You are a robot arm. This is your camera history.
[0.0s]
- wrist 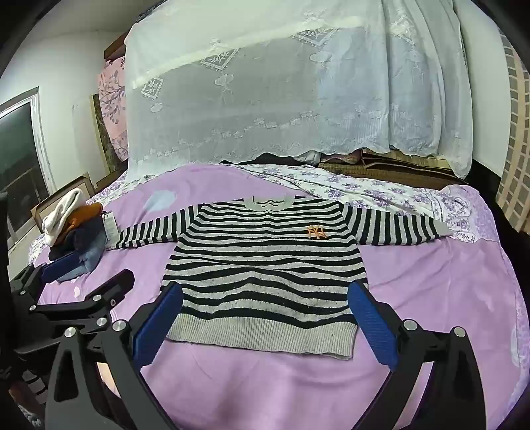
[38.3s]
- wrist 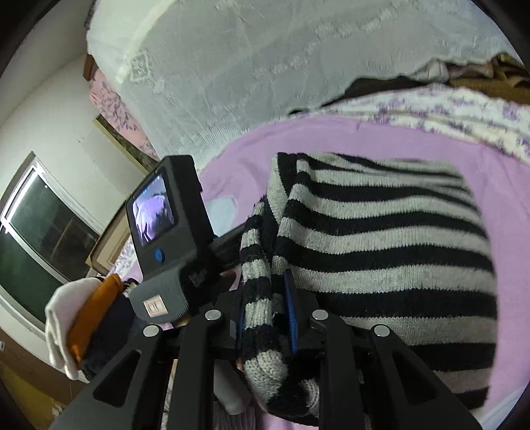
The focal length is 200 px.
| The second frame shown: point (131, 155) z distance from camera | 1.321 meters |
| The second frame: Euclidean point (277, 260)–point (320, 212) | 0.048 meters |
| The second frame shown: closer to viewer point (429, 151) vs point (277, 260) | Point (277, 260) |
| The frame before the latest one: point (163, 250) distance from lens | 0.460 meters |
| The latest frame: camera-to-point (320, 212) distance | 0.135 meters |
